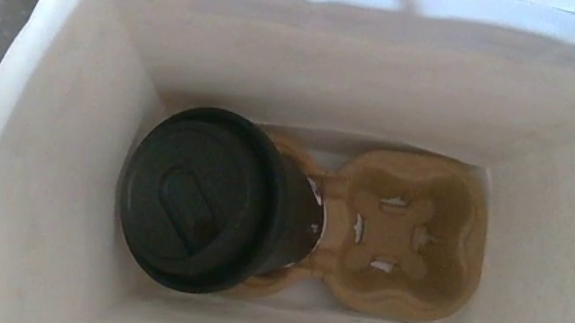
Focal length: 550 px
- Where should a robot be, left or right of the brown moulded cardboard carrier near (404, 237), to push it away from the side edge of the picture it's nearest?
[A] left
[B] right
- B
- With the gripper at the image centre, which of its sides is less likely to bump the white paper bag near (383, 62), left or right?
[A] left
[B] right
- A
- Imagine arms parked at each side of the frame. Which arm, right or left, would need to stretch less to reach the white paper bag near (383, 62)?
[A] left
[B] right
- B
- Facing the same way as the lens, would the brown moulded cardboard carrier near (404, 237) be off to your left or right?
[A] right
[B] left
- A
